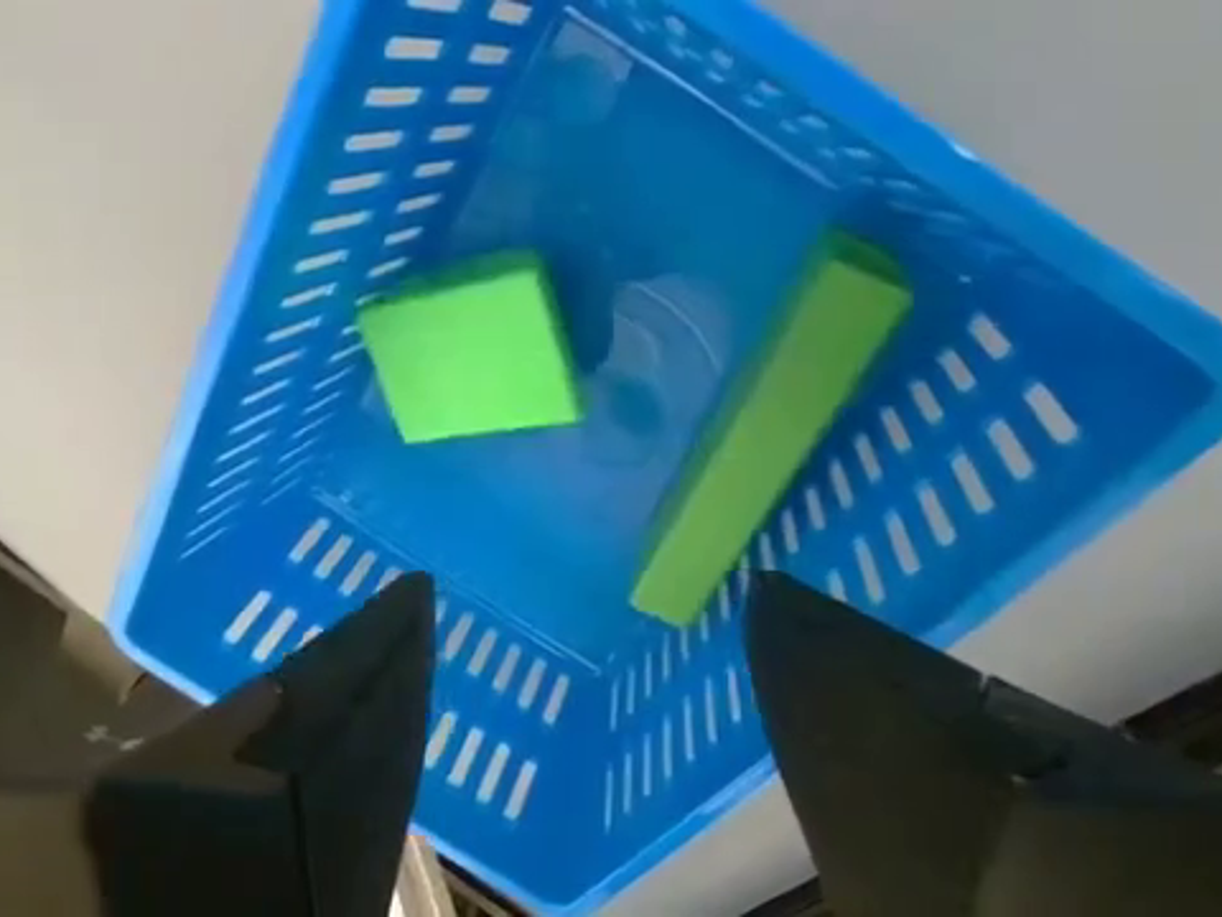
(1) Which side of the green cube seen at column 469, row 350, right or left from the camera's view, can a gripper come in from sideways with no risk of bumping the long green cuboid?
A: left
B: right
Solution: A: left
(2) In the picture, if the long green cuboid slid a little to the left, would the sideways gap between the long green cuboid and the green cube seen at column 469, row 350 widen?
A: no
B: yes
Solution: A: no
